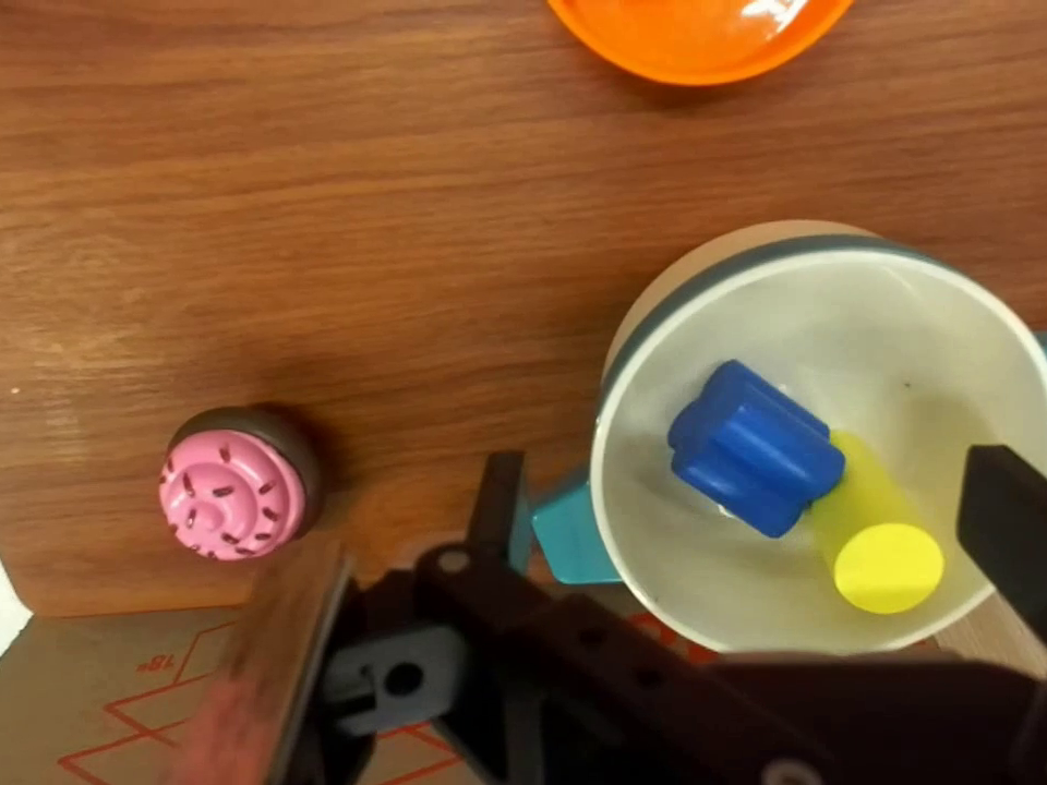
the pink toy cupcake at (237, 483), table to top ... 5.0 cm
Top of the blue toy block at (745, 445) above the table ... 4.2 cm
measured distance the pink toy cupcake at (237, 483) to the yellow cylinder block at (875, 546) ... 18.0 cm
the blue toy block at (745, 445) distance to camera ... 23.2 cm
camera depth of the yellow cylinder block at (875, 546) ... 21.0 cm
